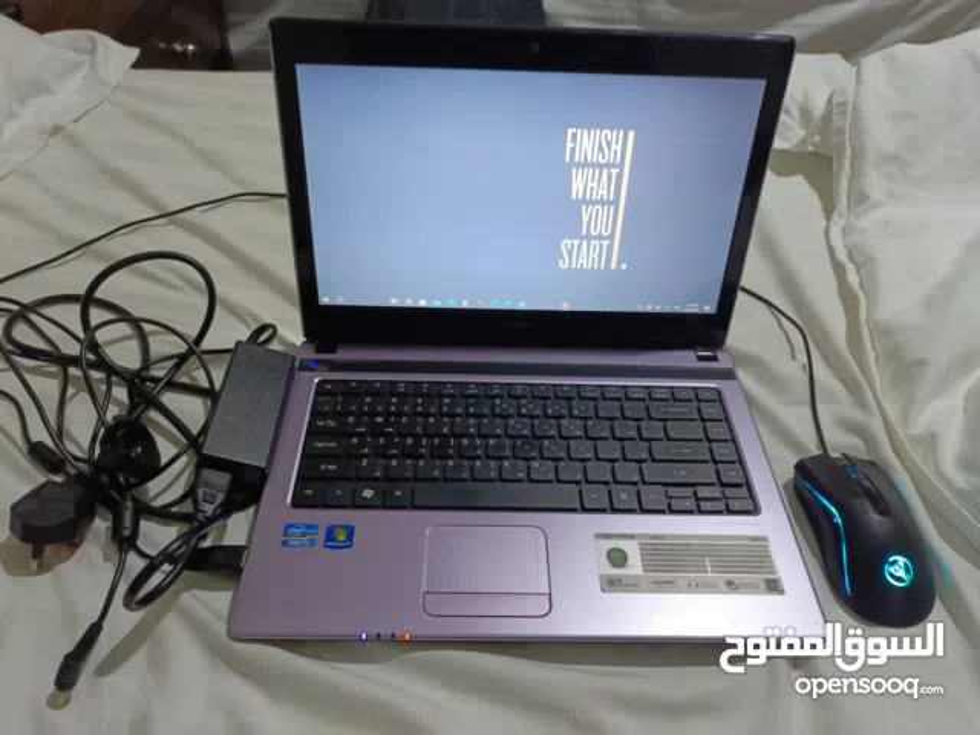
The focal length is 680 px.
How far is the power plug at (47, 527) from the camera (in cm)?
44.0
